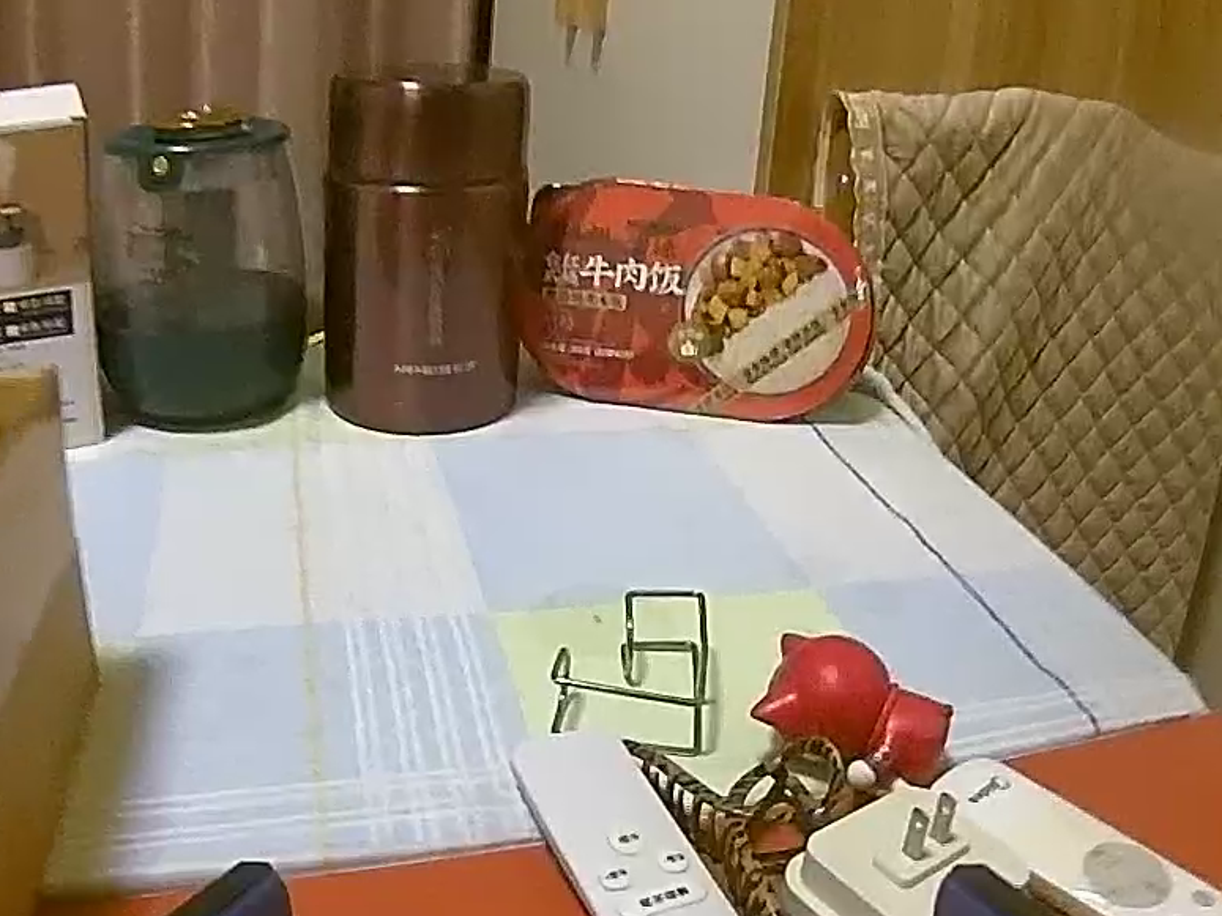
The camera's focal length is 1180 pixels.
For horizontal centring in the image, the red figurine has to move to the left.
In this shot, the vertical image direction of the white plug adapter with respect to the brown canister is down.
the depth move for the red meal tub at (696, 305) to reach the spotted clip, relative to the camera, is closer
the brown canister is the destination; in depth from the camera, the spotted clip goes farther
If the robot picked up the spotted clip, it would carry it to the brown canister by moving it to the left in the frame.
The side of the image the white plug adapter must move toward to reach the brown canister is the left.
